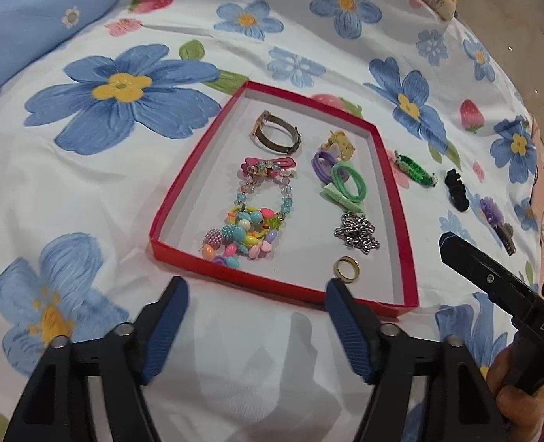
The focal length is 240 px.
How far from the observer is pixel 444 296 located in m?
0.216

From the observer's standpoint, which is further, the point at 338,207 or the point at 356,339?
the point at 338,207

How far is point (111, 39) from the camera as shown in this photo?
0.283 m

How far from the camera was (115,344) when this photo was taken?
0.061 meters

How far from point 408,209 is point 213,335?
11.05 inches

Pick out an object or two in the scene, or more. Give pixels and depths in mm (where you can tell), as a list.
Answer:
- purple flower clip [494, 216]
- silver chain [356, 231]
- red tray [189, 180]: 198 mm
- floor [524, 38]
- pink clip [252, 162]: 223 mm
- gold ring [345, 269]

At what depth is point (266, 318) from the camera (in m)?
0.131

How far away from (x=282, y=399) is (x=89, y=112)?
0.326 metres

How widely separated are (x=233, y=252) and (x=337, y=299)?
0.313ft

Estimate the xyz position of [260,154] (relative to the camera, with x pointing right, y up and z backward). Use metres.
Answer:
(-0.012, 0.072, -0.257)

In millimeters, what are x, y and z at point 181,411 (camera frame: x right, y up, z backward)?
(-43, -94, -87)

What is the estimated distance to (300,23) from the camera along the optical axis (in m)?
0.400

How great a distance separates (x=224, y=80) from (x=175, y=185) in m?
0.233

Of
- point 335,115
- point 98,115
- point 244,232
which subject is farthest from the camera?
point 335,115

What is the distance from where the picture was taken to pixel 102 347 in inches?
2.28

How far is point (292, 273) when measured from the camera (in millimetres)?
185

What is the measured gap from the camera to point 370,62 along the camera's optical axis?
1.501 ft

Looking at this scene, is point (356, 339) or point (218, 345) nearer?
point (356, 339)
